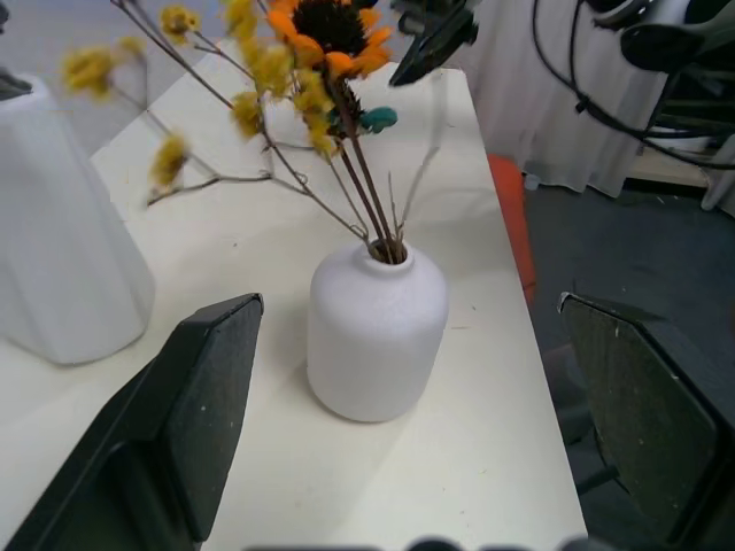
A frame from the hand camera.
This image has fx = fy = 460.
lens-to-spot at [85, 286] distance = 23.5cm
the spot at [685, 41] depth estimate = 29.0cm
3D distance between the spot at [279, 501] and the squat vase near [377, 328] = 10.0cm
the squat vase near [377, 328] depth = 20.5cm
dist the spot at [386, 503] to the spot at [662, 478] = 17.8cm
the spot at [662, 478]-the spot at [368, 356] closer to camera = the spot at [662, 478]
